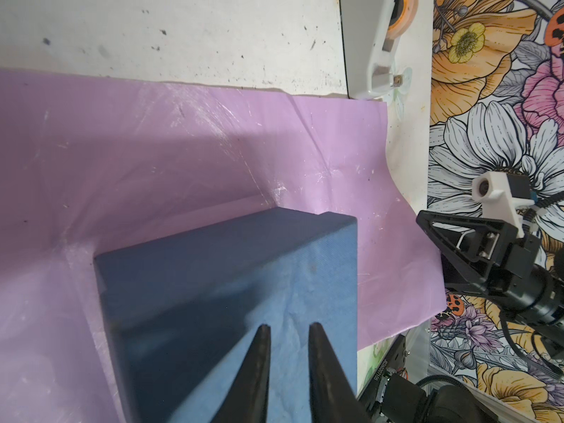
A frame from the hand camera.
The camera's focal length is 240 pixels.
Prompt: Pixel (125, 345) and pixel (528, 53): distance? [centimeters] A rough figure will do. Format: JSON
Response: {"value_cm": 64}

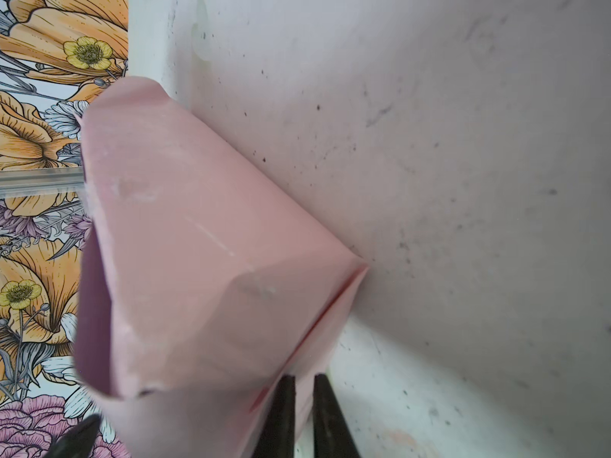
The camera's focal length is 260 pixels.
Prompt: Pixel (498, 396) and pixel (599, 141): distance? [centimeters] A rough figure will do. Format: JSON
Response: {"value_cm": 6}

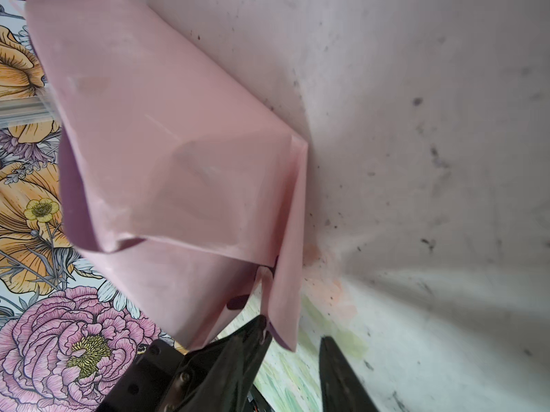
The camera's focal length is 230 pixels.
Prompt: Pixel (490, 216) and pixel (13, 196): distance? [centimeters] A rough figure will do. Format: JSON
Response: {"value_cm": 88}

